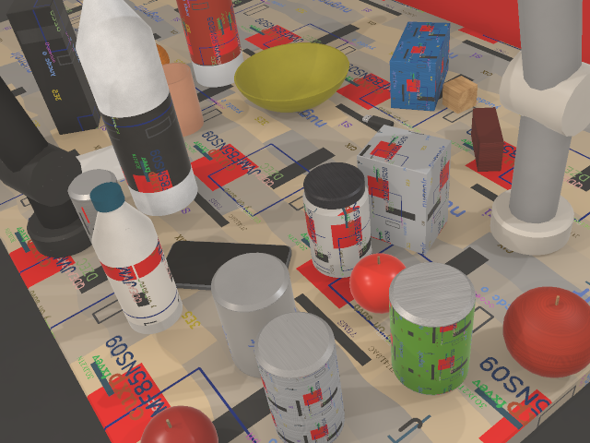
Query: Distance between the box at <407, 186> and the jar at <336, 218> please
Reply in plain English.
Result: I'd say 9 cm.
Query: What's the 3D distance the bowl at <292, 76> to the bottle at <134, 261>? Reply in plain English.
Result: It's about 54 cm.
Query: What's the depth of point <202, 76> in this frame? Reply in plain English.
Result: 108 cm, roughly.
